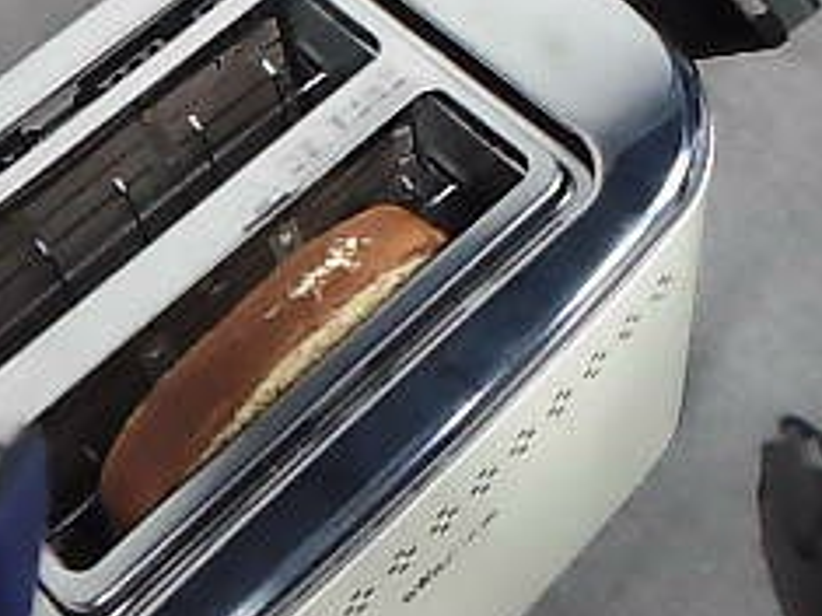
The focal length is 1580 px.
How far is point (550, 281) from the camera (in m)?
0.364
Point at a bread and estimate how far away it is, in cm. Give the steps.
Position in the image: (330, 285)
Edge pixels: (101, 494), (411, 210)
Span in pixels = √((411 - 101)² + (494 - 210)²) = 420 px
Real span ≈ 10.0 cm
Distance from the camera = focal length · real span / span in pixels = 1580 · 10.0 / 420 = 37.6 cm
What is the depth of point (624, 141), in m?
0.381
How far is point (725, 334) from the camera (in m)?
0.549
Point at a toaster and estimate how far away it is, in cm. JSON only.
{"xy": [369, 40], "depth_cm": 41.0}
